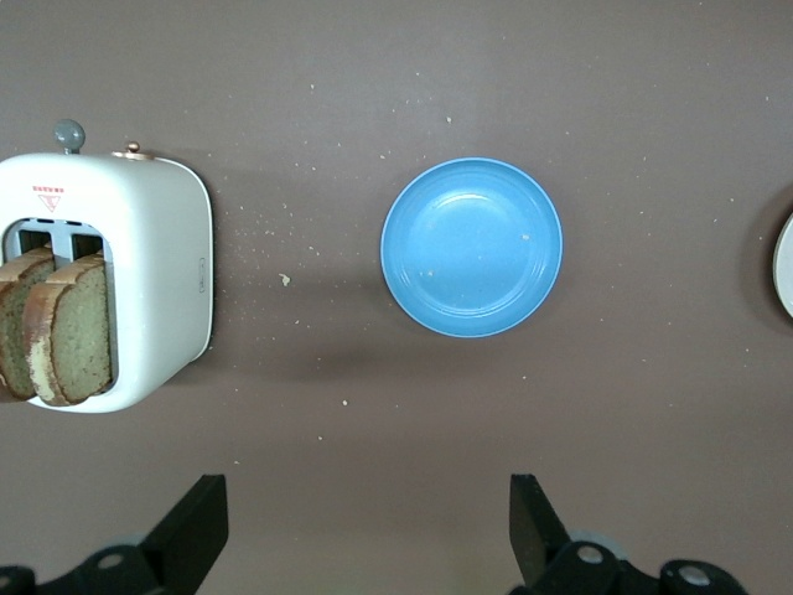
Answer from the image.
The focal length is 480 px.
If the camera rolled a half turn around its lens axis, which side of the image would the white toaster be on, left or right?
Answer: Right
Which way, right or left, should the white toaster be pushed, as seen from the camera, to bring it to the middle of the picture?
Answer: Right
